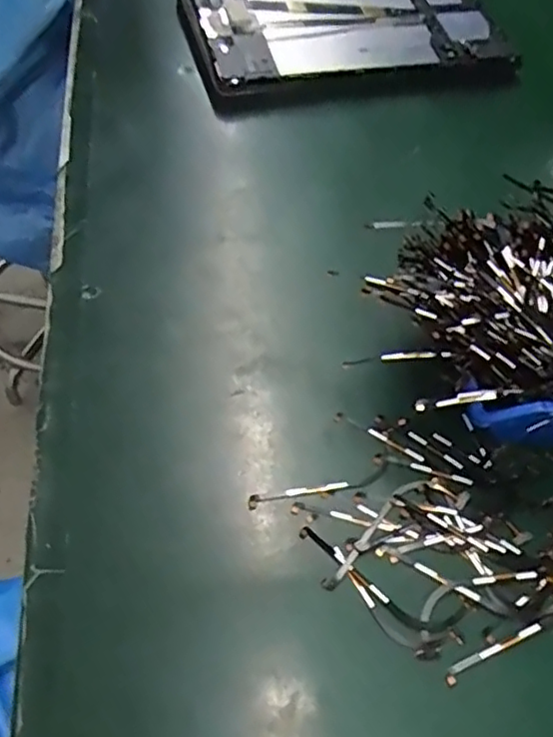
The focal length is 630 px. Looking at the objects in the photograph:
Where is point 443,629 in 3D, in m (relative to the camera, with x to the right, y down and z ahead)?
(0.077, 0.121, 0.292)

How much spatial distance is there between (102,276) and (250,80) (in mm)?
215

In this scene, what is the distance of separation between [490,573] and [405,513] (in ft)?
0.157

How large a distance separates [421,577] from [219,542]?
0.328 feet

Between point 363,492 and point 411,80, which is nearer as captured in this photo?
point 363,492

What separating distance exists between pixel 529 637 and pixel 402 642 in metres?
0.060

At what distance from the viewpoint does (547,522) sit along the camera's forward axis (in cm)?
32.6

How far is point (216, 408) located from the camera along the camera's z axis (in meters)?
0.367

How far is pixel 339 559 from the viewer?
0.996 ft

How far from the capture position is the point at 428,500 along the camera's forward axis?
1.067 ft

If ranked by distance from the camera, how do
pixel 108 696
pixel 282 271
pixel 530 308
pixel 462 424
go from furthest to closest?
pixel 282 271, pixel 462 424, pixel 530 308, pixel 108 696

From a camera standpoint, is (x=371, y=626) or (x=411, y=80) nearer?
(x=371, y=626)

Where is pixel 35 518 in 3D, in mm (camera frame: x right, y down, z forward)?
(-117, 73, 299)

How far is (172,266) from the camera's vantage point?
0.448 m

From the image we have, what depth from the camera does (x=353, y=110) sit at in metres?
0.506

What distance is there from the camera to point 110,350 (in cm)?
37.1

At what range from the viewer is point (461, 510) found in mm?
324

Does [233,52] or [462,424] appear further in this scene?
[233,52]

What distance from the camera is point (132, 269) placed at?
1.360ft

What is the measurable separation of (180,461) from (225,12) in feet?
1.355

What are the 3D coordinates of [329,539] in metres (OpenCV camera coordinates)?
(0.026, 0.084, 0.309)

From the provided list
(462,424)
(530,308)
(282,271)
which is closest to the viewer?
(530,308)

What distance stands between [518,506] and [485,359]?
0.272ft
